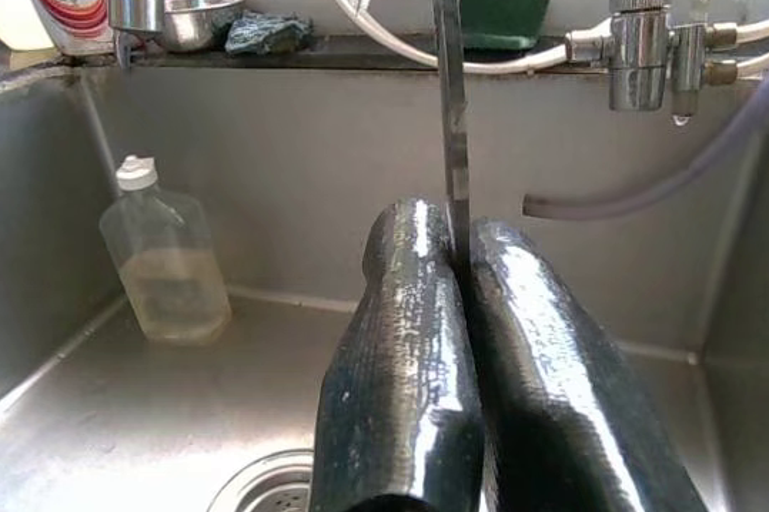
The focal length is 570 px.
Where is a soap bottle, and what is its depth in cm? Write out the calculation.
Location: (154, 228)
Edges: (117, 268), (209, 233)
Span in the image = √((209 − 117)² + (268 − 233)²) = 98 px
Physical span ≈ 8.6 cm
Distance from the camera = focal length × physical span ÷ span in the image = 570 × 8.6 ÷ 98 = 50.0 cm
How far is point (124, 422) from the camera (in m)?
0.45
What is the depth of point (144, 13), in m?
0.25
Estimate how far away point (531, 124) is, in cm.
39.9
